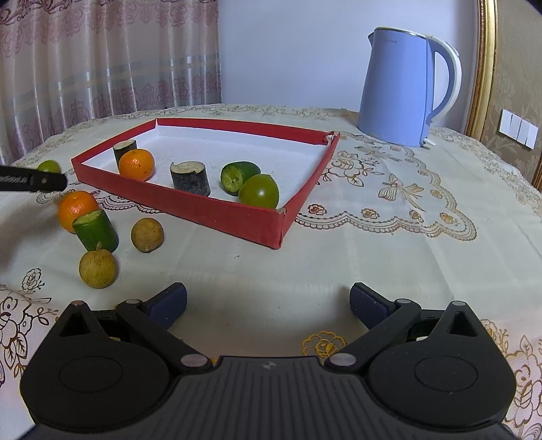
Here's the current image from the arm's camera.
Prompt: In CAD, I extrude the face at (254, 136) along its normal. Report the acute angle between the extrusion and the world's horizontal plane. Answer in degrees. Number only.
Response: 17

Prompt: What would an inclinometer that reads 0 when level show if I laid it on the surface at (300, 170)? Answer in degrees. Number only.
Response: 3

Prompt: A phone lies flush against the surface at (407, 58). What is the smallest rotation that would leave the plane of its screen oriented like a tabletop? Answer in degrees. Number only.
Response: 90

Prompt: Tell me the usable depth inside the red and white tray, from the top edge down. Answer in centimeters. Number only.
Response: 3.1

